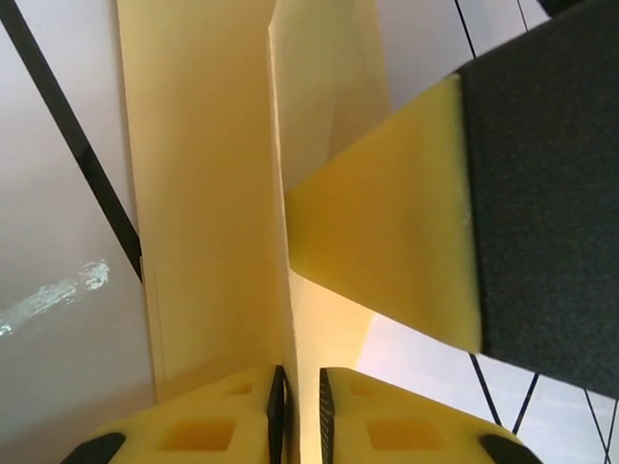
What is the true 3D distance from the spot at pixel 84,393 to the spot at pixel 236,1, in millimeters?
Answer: Approximately 98 mm
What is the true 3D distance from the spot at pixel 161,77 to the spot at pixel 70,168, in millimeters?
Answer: Approximately 30 mm
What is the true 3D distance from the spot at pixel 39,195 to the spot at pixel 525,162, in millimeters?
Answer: Approximately 77 mm
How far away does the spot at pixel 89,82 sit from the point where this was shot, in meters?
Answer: Approximately 0.084 m
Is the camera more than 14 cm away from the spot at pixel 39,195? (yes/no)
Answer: No
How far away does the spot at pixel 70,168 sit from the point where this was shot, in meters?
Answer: Approximately 0.079 m
